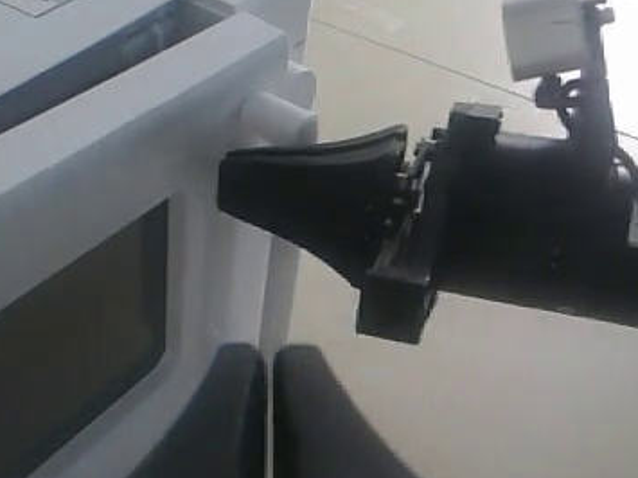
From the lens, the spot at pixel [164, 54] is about 36.6 cm away.
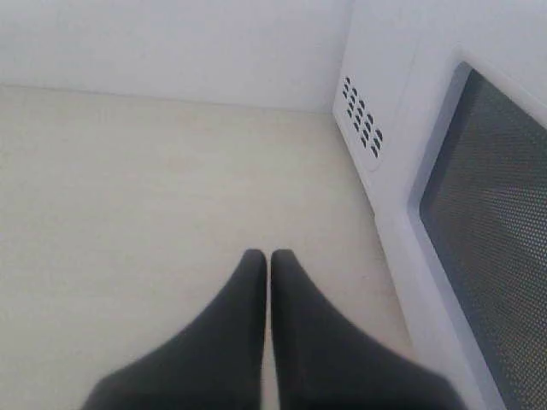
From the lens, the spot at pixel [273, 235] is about 41.9 cm away.
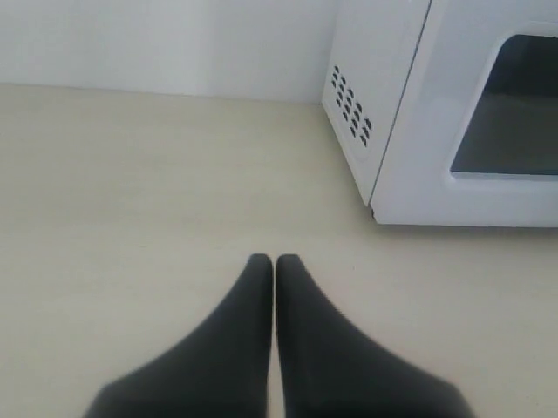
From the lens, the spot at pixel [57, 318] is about 31.3 cm away.
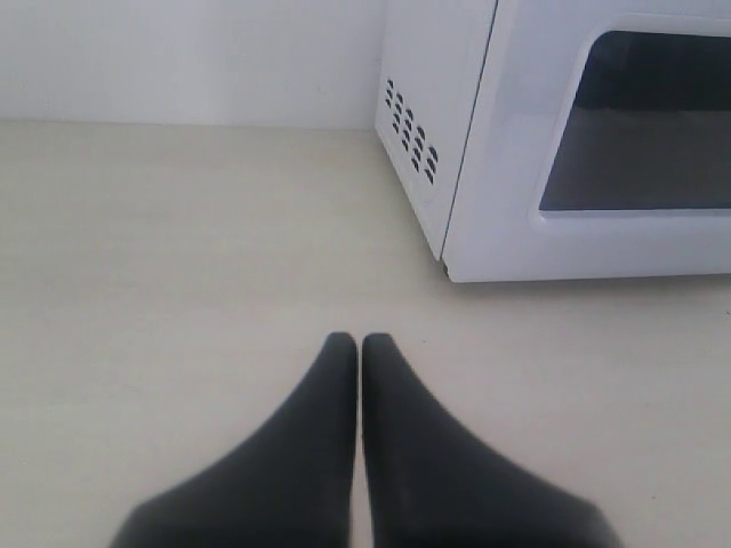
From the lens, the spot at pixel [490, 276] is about 42.1 cm away.
